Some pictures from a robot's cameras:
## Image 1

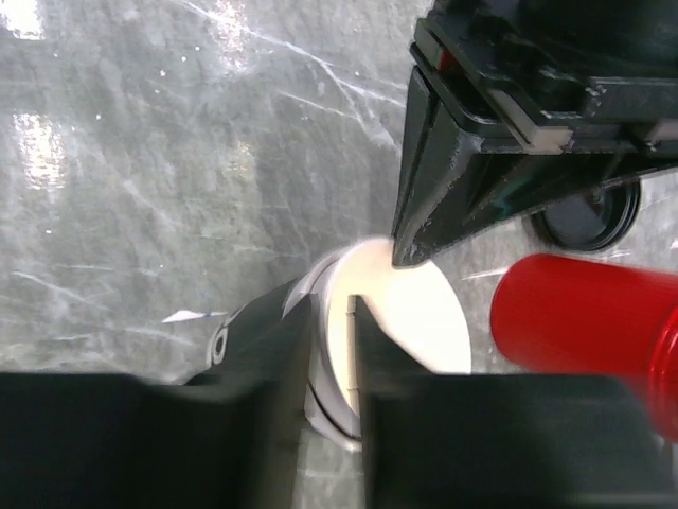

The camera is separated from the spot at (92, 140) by 0.24 metres.
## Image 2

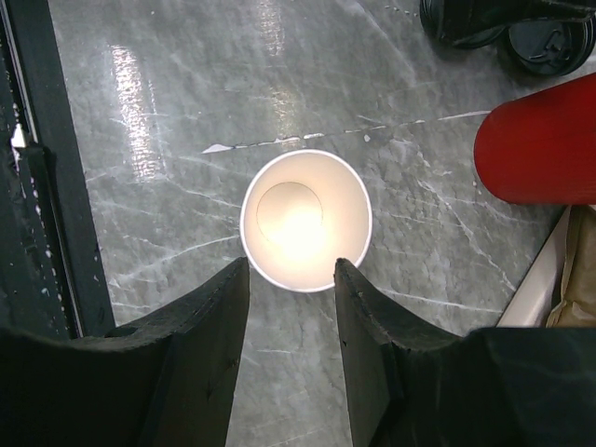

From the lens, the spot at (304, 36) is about 0.33 metres away.
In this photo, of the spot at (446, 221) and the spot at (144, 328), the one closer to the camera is the spot at (144, 328).
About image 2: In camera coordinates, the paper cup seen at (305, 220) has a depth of 0.34 metres.
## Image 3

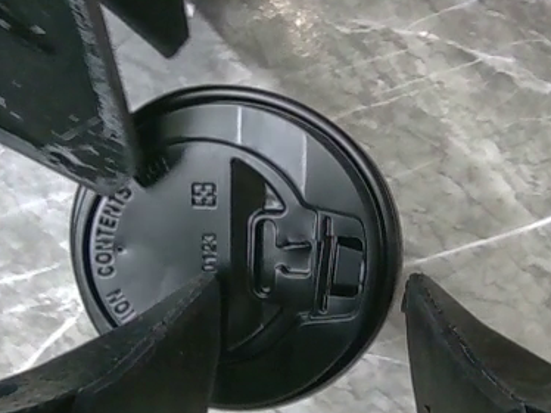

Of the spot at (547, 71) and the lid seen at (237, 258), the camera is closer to the lid seen at (237, 258).
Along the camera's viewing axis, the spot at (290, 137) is 0.14 metres out.
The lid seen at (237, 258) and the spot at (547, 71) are 0.18 metres apart.
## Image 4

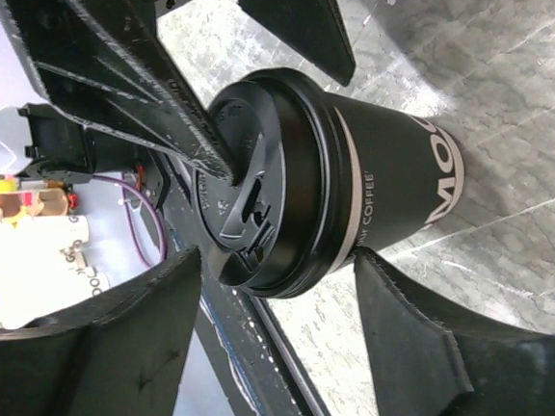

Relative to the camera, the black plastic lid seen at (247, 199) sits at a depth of 0.14 metres.
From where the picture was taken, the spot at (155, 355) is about 0.10 metres away.
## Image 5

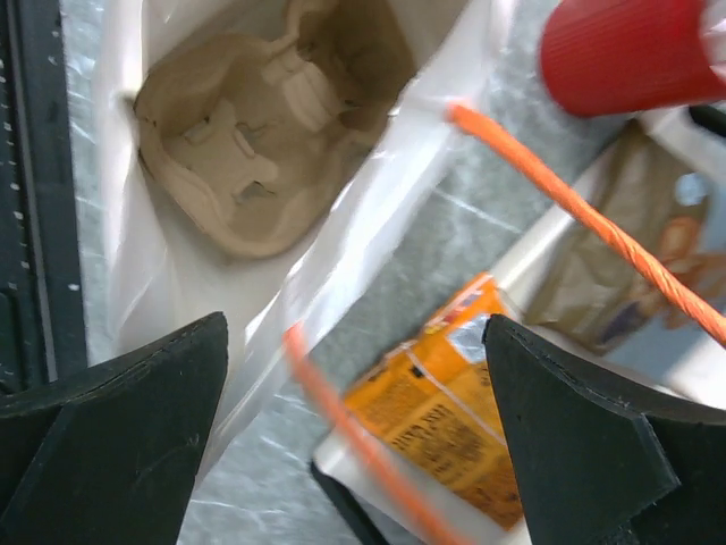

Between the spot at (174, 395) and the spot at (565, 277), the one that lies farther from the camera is the spot at (565, 277).
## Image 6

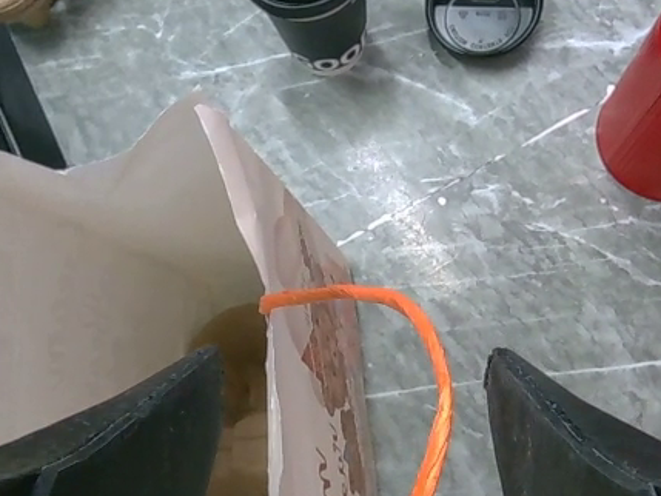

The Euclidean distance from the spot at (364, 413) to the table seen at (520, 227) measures 0.18 metres.
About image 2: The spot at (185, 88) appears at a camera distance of 0.32 metres.
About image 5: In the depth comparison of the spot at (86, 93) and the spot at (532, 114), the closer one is the spot at (86, 93).
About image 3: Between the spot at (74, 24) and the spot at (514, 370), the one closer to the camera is the spot at (514, 370).
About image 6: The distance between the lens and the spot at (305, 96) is 0.51 metres.
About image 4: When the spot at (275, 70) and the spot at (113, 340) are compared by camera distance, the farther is the spot at (275, 70).
